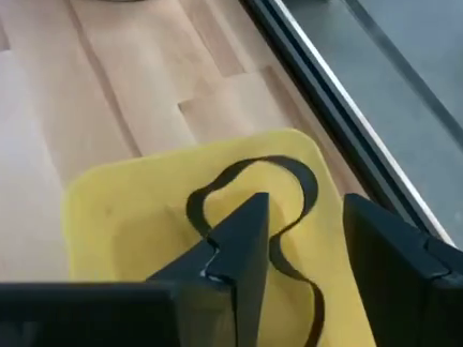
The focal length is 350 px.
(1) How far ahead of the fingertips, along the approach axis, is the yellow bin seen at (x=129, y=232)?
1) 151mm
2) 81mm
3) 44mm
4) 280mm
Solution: 2
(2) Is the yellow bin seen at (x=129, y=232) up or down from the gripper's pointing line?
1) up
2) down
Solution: 2
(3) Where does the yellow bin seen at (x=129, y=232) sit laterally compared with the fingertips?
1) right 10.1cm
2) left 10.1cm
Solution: 2
